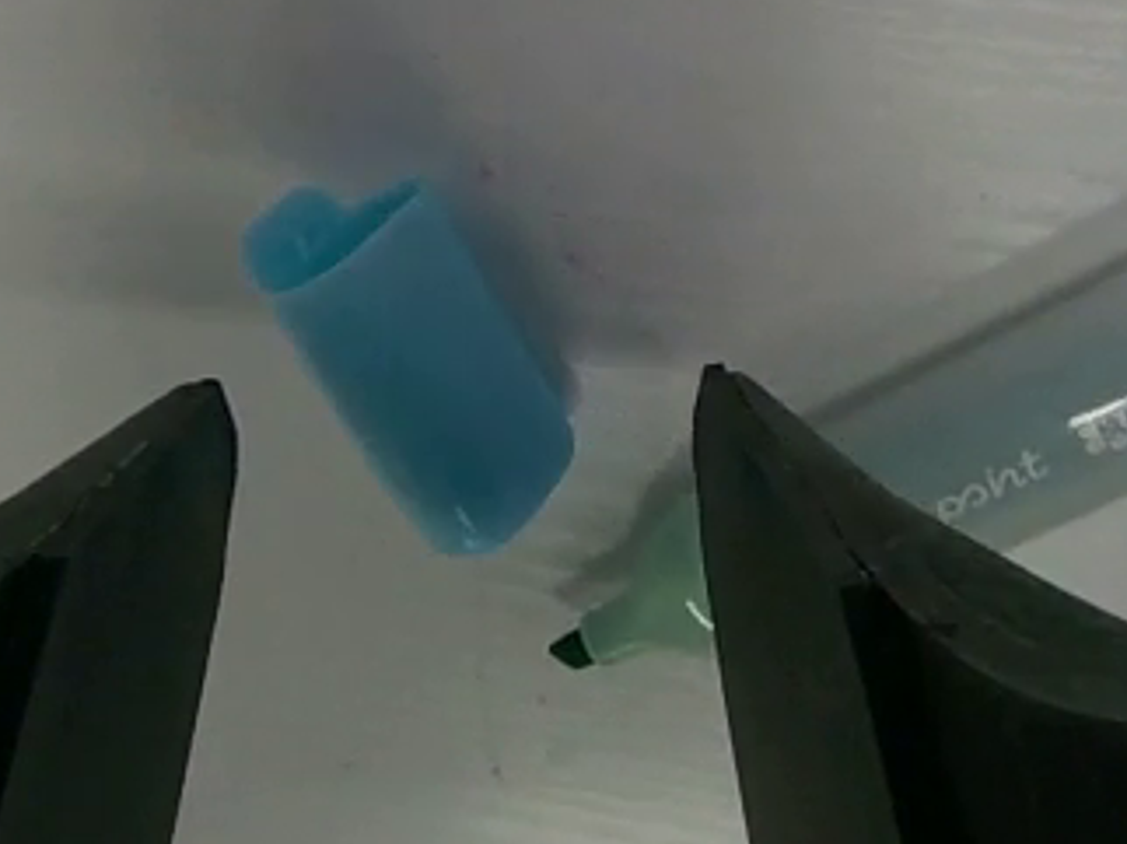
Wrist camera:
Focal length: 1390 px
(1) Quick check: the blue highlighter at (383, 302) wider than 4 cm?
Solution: No.
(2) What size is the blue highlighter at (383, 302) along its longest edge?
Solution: Roughly 5 cm.
